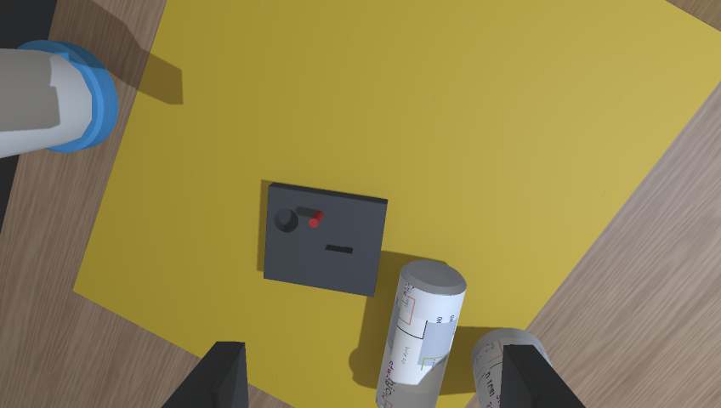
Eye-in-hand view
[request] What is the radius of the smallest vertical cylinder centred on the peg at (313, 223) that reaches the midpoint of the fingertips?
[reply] 3.1 inches
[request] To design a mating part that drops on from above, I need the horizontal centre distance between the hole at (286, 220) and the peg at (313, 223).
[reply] 1.2 inches
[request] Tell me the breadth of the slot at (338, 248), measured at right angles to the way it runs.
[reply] 0.2 inches
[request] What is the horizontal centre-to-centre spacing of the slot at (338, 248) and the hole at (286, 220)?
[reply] 2.0 inches
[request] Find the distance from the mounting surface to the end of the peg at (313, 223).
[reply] 0.8 inches
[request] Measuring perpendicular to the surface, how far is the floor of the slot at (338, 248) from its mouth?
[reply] 0.4 inches
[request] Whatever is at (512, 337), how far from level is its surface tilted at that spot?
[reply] 89°
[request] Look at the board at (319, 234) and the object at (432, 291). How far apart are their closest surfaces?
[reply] 0.8 inches
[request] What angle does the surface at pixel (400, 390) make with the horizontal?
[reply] 18°
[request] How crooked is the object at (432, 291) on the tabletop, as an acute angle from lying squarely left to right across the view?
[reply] 81°
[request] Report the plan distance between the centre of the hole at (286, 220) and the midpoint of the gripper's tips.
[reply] 4.2 inches
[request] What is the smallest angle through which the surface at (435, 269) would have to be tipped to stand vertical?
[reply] 0°
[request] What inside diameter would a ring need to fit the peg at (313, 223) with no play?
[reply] 0.3 inches
